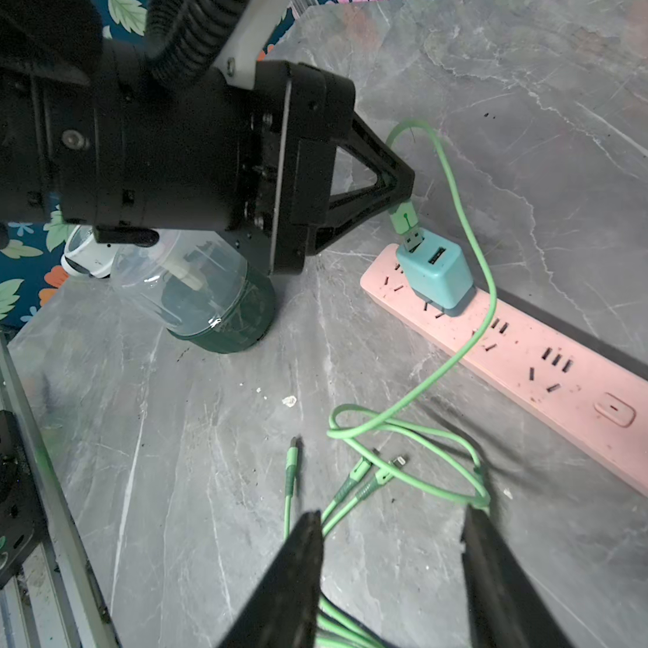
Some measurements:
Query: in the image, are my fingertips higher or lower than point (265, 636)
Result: Higher
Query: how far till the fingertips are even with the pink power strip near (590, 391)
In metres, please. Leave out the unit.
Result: 0.106
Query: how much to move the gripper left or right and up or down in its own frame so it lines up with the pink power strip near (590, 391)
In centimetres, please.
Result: right by 10.9, down by 4.1
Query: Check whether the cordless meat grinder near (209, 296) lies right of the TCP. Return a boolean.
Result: False
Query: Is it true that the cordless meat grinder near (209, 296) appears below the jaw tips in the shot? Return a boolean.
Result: False
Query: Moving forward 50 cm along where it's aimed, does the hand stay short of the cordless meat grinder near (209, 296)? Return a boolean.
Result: False
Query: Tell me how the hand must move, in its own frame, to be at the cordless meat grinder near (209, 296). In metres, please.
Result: left by 0.135, down by 0.040, forward by 0.212
